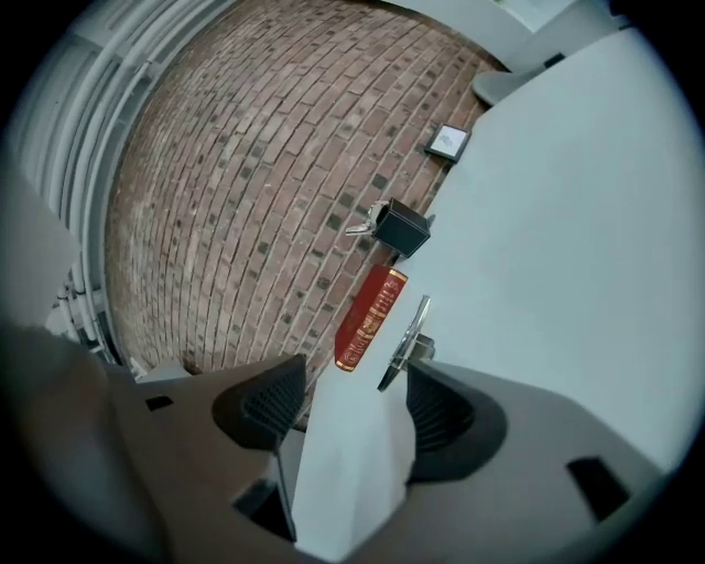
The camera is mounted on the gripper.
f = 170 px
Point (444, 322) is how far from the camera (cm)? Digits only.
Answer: 20.3
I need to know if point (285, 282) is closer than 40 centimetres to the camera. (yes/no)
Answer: no
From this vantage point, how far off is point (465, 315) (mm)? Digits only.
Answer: 176
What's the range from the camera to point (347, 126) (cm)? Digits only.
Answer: 40.8
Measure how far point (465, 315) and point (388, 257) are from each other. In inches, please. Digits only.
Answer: 14.2
